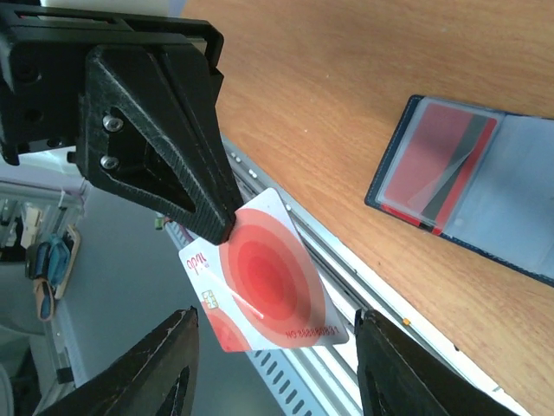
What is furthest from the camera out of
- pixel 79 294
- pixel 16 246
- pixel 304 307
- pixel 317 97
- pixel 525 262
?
pixel 16 246

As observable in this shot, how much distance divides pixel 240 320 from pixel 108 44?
0.387ft

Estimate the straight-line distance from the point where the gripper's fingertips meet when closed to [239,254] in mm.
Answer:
40

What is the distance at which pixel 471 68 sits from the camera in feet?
0.88

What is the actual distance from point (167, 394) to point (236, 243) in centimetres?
6.0

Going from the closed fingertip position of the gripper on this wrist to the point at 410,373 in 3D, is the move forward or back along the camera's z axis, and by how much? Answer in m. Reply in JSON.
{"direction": "back", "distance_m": 0.034}

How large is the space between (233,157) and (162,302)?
0.762 ft

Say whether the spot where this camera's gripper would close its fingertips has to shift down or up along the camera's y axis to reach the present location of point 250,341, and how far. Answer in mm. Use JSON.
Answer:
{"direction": "down", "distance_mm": 23}

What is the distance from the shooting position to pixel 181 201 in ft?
0.46

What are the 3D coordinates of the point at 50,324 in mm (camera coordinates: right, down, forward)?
(-496, 263, 746)

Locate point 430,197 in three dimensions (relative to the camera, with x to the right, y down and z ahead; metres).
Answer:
(0.122, -0.007, 0.265)

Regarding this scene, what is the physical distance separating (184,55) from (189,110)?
0.03m

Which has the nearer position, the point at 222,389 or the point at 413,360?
the point at 413,360

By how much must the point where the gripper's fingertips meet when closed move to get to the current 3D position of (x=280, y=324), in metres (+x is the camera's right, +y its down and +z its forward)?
(0.002, 0.009, 0.028)

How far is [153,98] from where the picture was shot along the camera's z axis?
0.12m

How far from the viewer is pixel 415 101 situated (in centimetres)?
29.0

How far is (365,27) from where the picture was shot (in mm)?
335

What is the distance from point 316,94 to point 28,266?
729mm

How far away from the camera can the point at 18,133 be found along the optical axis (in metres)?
0.13

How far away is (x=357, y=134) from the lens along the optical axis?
1.070 feet

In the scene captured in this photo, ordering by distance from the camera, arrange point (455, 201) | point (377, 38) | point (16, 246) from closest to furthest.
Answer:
point (455, 201) → point (377, 38) → point (16, 246)

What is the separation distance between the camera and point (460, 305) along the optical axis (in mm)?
250

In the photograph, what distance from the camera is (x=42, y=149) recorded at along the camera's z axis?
14.7cm

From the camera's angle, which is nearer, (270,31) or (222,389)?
(222,389)

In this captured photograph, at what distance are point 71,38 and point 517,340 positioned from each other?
29.6 cm

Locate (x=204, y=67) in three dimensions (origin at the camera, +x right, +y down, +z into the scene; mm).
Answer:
(-30, -59, 144)

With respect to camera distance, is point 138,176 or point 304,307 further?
point 138,176
